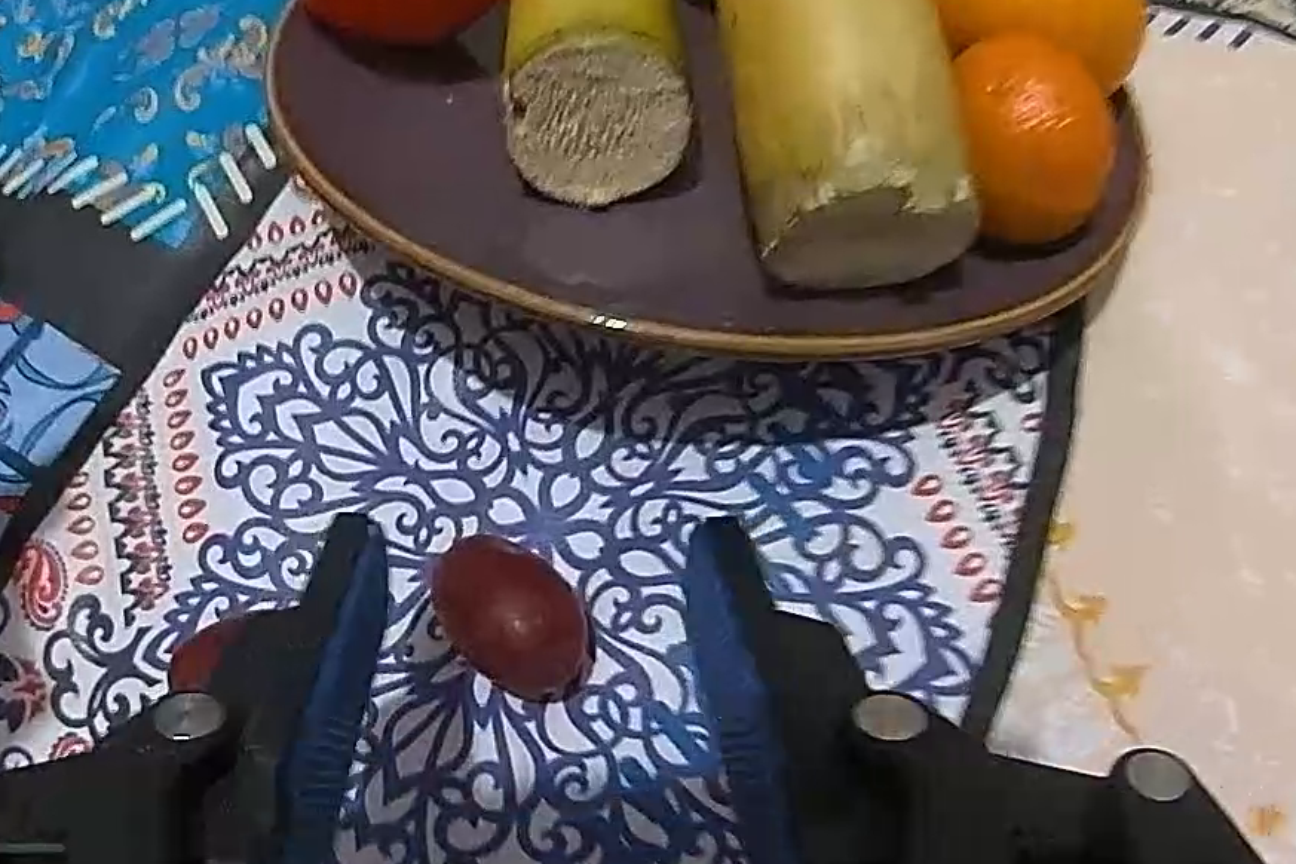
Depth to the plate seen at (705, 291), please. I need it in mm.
148 millimeters.
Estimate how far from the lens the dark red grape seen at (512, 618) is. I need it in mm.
130 millimeters.
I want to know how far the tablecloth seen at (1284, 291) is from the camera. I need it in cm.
14.6 centimeters.
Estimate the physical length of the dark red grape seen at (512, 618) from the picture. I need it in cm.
2.9 centimeters.
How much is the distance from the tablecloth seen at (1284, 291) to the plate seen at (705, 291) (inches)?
5.2 inches.
